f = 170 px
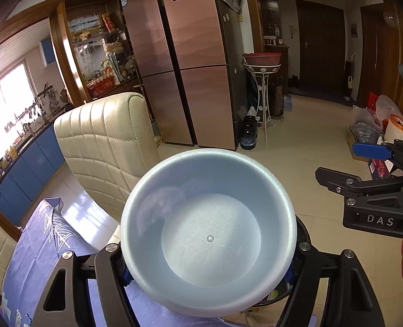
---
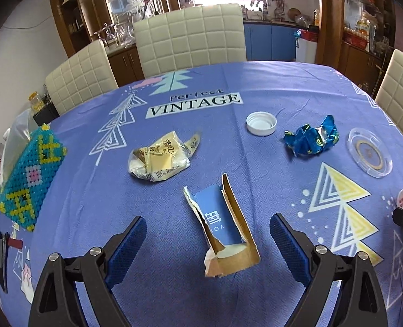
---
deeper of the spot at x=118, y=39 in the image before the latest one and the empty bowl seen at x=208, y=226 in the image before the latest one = the spot at x=118, y=39 in the image before the latest one
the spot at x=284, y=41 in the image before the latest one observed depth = 94.9 inches
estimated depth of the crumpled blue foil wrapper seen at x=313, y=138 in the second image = 6.1 inches
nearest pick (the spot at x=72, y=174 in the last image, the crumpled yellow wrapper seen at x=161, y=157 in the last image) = the crumpled yellow wrapper seen at x=161, y=157 in the last image
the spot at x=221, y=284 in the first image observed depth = 2.9 inches
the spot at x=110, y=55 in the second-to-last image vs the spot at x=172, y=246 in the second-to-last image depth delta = 46.6 inches
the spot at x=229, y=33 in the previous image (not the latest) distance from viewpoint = 38.9 inches
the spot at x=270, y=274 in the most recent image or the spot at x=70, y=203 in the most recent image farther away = the spot at x=70, y=203 in the most recent image
